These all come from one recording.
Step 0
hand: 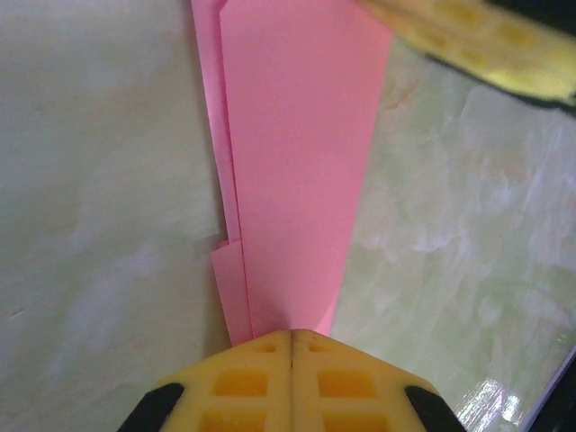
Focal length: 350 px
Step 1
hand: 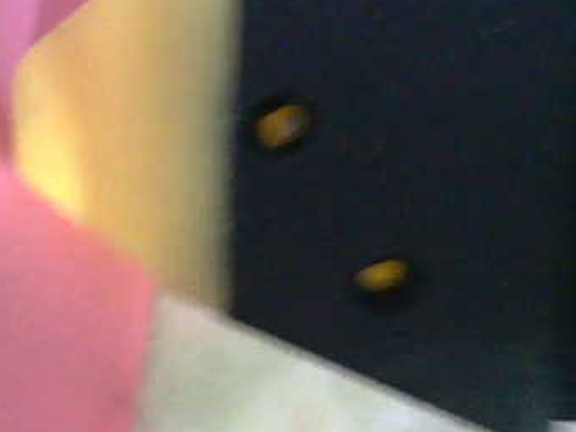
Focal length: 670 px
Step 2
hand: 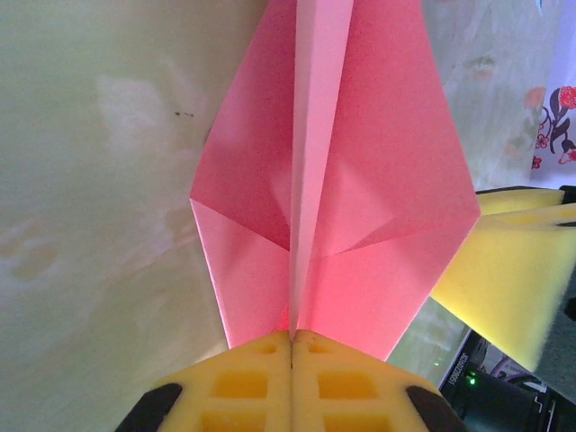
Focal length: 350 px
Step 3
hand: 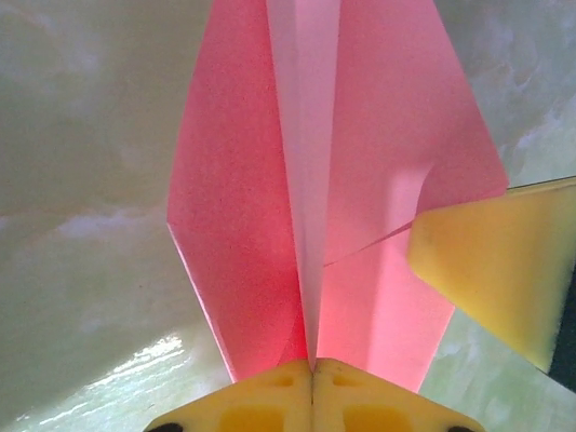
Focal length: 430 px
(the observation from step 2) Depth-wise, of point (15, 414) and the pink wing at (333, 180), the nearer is point (15, 414).
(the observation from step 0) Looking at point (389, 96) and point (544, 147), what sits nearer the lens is point (389, 96).
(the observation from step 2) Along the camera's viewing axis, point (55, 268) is 64 mm out.
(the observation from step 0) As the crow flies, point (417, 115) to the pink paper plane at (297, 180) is 51 mm.
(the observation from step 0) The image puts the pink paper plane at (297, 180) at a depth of 87 mm.
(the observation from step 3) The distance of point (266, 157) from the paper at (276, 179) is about 6 mm.
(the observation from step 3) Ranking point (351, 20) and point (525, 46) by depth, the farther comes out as point (525, 46).
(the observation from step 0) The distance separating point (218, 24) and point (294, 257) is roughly 55 mm.
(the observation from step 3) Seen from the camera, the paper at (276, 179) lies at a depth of 108 mm.
